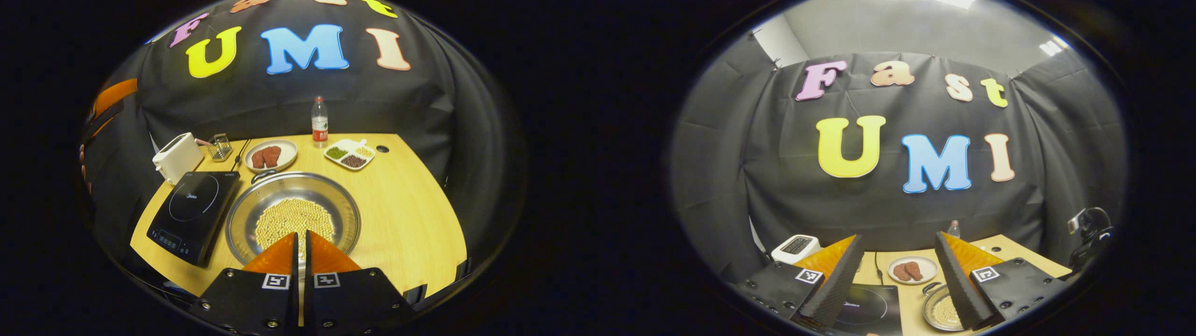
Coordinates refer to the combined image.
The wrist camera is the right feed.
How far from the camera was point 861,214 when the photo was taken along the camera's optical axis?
665 mm

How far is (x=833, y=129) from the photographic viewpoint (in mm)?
673

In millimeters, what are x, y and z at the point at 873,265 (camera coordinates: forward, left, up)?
(546, 105, -493)

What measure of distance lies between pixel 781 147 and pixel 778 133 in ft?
0.35

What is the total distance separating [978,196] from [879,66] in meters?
1.04

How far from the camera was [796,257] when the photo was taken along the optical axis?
32.5cm

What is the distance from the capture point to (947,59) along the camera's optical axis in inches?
31.35

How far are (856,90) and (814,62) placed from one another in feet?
1.76

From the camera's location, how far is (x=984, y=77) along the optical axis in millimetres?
815

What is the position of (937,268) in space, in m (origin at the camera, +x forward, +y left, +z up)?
(0.482, -0.166, -0.465)

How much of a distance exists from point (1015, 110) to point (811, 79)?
1.43 metres

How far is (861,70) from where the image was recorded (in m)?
0.75

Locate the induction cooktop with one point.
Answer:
[867,310]

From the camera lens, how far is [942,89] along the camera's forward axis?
0.75 metres

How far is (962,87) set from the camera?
0.78 m
